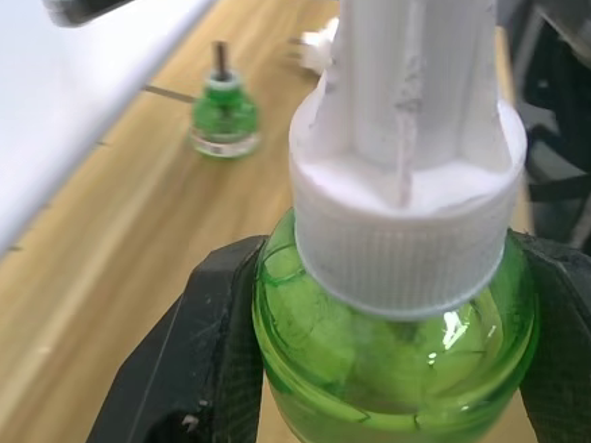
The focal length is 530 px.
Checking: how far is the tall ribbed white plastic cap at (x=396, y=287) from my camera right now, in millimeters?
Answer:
~61 millimeters
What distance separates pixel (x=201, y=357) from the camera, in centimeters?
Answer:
~6.4 centimeters
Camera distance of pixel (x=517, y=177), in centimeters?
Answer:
~5.8 centimeters
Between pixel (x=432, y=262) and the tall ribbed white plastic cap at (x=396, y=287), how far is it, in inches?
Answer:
~0.2 inches
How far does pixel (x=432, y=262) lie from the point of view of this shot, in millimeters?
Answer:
~59 millimeters
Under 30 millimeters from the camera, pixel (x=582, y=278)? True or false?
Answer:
false
